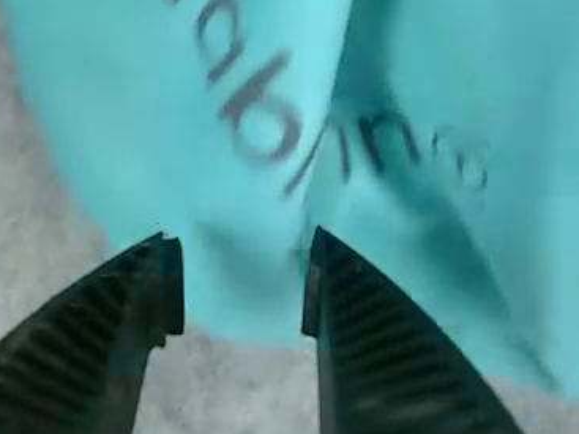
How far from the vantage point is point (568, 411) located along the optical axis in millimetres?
208

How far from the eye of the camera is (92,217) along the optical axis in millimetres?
172

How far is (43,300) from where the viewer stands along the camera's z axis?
0.637ft

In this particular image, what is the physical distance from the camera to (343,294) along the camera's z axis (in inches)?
4.70

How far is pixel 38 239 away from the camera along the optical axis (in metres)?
0.180

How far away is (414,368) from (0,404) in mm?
55

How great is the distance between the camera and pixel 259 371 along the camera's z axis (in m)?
0.206

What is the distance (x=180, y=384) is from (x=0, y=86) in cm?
10.3

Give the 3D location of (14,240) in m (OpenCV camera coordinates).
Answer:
(-0.071, 0.006, 0.181)

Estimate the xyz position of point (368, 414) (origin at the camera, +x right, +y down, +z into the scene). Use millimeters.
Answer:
(10, 24, 93)

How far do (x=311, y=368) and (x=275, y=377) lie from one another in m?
0.012

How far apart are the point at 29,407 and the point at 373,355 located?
0.154 ft

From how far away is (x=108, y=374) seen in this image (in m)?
0.100

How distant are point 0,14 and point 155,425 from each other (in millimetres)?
135

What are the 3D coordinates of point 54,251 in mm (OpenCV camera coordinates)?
(-61, 9, 183)

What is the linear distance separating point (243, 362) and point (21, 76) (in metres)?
0.100

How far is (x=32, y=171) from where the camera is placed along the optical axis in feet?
0.549

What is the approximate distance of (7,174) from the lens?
0.168m
